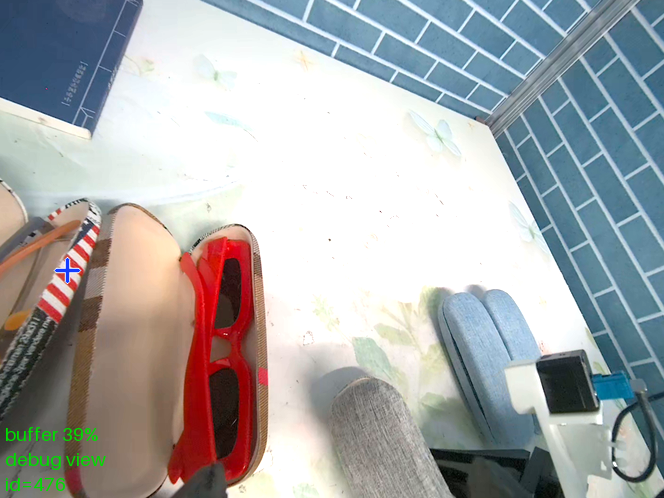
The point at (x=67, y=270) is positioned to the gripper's left.
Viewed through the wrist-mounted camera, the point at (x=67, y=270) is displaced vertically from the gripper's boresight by 2.4cm up.
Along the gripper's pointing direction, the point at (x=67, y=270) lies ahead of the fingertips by 8.5cm.
